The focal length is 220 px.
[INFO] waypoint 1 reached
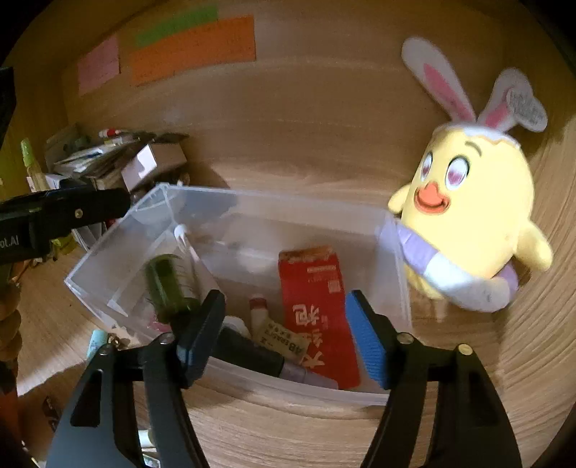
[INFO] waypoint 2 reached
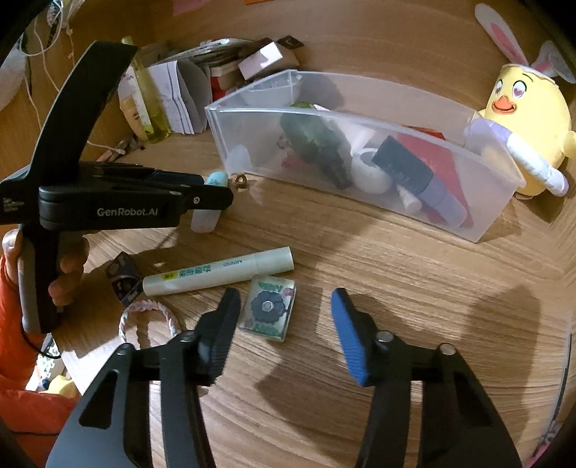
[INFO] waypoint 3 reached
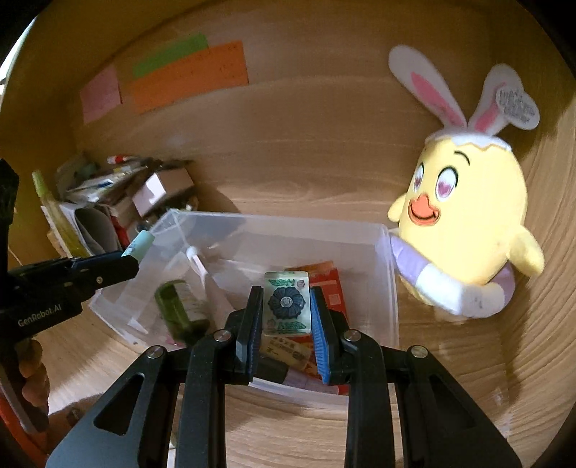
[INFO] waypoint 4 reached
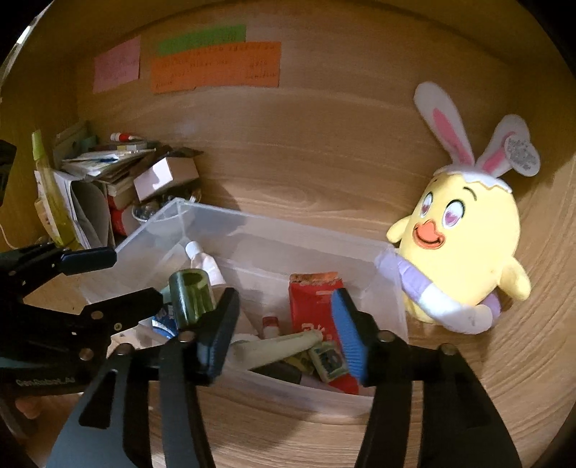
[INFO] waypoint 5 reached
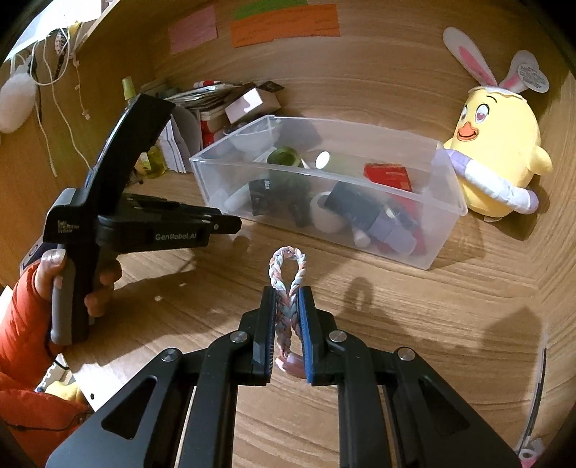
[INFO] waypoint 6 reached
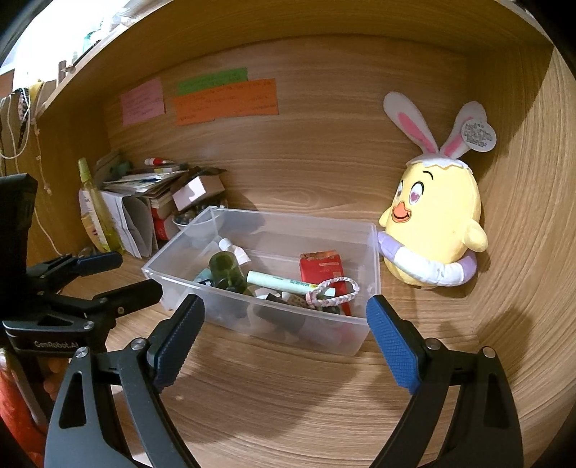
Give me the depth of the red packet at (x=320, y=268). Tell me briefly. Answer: 28.7 cm.
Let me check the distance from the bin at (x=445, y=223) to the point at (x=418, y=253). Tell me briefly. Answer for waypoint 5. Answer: About 4.2 cm apart.
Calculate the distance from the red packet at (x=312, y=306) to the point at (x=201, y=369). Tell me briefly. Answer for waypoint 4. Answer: roughly 15.6 cm
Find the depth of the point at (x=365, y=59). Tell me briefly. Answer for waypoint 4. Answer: Estimated at 18.5 cm.
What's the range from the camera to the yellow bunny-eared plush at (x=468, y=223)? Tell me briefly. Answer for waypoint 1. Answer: It's about 12.5 cm away.
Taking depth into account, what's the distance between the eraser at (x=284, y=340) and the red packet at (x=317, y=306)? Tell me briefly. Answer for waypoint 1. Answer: It comes to 4.4 cm.
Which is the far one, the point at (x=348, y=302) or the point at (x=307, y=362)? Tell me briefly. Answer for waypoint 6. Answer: The farther one is the point at (x=348, y=302).
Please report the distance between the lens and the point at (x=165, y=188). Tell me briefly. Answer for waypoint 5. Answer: 34.0 cm from the camera.
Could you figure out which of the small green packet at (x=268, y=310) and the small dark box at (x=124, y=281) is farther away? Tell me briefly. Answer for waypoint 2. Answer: The small dark box.
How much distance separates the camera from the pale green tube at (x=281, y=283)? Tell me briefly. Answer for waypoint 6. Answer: The depth is 26.0 cm.
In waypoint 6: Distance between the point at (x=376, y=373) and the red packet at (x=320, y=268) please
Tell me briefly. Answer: 15.1 cm
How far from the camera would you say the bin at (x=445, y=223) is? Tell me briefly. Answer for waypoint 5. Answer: Roughly 13.2 cm.
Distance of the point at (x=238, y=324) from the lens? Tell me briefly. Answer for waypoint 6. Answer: Maybe 22.8 cm.
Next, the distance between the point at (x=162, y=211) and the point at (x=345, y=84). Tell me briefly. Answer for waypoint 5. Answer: I'd say 34.0 cm.
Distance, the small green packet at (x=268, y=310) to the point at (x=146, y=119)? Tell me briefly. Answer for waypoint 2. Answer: ~37.7 cm
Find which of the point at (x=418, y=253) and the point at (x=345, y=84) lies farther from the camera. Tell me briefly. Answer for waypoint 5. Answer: The point at (x=345, y=84) is further.
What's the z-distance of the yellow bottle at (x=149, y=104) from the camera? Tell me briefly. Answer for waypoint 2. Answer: Looks like 27.5 cm.
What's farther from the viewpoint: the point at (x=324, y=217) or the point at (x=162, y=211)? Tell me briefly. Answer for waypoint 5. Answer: The point at (x=324, y=217) sits farther back.
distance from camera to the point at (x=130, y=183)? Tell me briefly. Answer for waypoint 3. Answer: It's roughly 26.8 cm from the lens.
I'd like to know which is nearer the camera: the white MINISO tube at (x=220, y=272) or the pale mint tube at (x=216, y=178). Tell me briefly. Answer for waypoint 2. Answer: The white MINISO tube is nearer the lens.
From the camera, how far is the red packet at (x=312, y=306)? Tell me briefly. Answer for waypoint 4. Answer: Estimated at 20.7 cm.
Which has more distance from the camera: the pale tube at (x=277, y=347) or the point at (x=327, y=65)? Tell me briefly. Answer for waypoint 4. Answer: The point at (x=327, y=65), I'd say.
